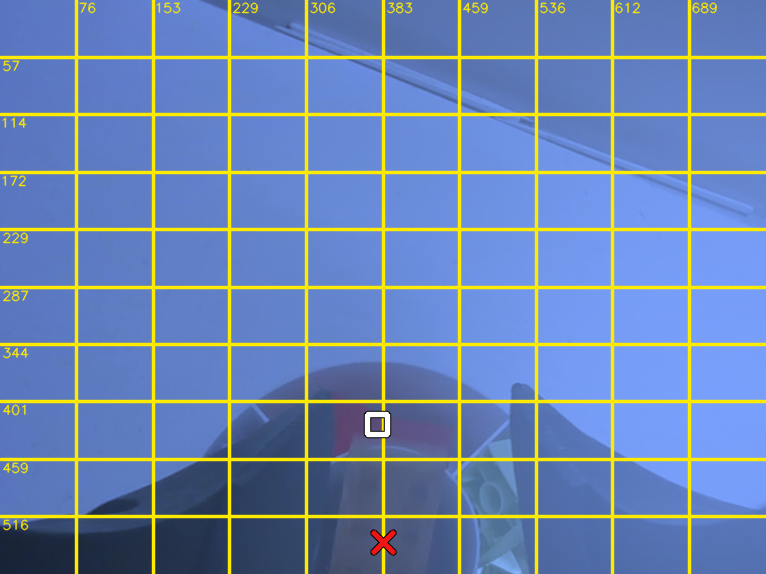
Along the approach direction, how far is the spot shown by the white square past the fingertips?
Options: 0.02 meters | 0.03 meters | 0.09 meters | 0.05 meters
0.03 meters

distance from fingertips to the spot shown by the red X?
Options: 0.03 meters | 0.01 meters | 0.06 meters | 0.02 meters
0.06 meters

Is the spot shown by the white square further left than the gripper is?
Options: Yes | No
Yes

